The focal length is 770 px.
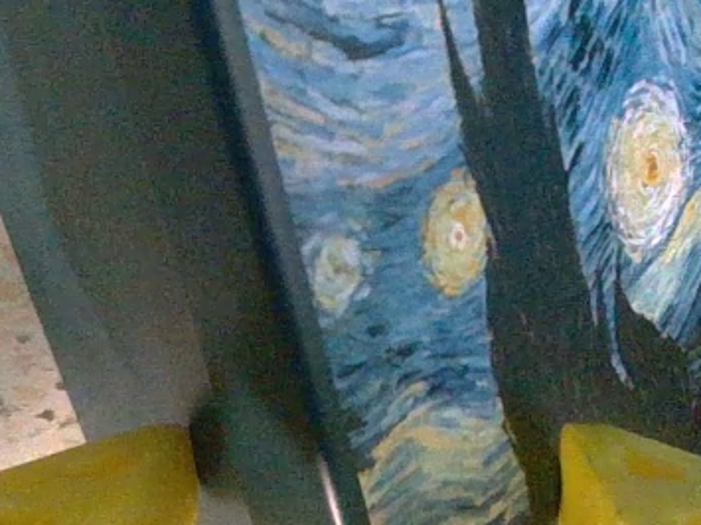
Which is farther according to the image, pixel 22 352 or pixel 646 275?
pixel 22 352

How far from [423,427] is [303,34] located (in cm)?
3.8

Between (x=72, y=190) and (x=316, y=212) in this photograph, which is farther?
(x=72, y=190)

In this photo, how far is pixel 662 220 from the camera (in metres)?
0.103

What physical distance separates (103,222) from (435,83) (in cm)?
3.9

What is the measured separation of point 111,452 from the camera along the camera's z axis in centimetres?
8.3

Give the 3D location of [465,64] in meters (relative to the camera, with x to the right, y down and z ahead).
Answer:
(0.011, -0.019, 0.070)

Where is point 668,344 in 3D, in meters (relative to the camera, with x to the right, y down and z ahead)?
(0.045, 0.011, 0.109)

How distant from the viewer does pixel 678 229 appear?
106 mm

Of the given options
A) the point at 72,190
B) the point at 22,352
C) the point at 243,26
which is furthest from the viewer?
the point at 22,352

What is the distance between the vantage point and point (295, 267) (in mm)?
61

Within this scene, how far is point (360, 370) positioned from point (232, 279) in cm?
1.3

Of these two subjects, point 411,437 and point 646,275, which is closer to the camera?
point 411,437

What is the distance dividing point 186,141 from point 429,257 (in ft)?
0.080

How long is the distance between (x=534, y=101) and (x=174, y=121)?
37 millimetres

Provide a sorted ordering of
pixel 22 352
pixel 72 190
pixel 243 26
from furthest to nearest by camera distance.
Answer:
1. pixel 22 352
2. pixel 72 190
3. pixel 243 26

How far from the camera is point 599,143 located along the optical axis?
0.089 metres

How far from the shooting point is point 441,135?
0.070 meters

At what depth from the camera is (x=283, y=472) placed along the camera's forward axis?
7.4 cm

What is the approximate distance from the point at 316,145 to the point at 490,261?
0.025 metres

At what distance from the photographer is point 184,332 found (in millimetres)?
78

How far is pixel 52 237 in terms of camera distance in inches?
3.93

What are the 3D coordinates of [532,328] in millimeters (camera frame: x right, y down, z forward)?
(20, 7, 84)
